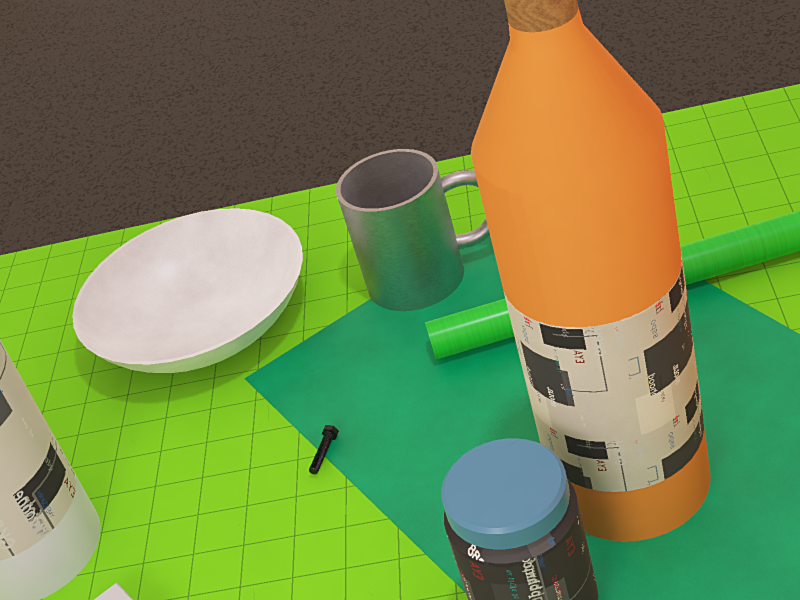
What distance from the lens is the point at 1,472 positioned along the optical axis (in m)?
0.738

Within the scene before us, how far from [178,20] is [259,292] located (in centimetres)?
203.1

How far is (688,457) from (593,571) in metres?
0.078

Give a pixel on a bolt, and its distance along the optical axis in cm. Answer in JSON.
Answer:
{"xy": [323, 447], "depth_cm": 82.2}

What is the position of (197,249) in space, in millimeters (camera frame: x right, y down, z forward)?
(-150, -37, 997)

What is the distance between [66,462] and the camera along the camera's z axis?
2.614 ft

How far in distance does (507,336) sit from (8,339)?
38.7 centimetres

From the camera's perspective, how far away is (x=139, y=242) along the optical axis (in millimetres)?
990

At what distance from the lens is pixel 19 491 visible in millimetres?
751

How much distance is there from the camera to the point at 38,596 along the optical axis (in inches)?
31.12

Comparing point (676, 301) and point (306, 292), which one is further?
point (306, 292)

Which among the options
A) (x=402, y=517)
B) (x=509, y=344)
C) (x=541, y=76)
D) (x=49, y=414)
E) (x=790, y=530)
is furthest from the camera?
(x=49, y=414)

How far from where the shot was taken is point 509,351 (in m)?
0.860

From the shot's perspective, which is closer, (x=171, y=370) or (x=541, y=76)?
(x=541, y=76)

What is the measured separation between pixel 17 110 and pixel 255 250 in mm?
1901

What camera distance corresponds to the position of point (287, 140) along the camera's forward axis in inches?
93.98

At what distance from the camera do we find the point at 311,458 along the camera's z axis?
83.0 centimetres

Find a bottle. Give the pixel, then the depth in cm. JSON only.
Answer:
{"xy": [593, 273], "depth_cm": 60.6}

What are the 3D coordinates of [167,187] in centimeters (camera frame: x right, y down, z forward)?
(-40.7, -19.7, 236.0)
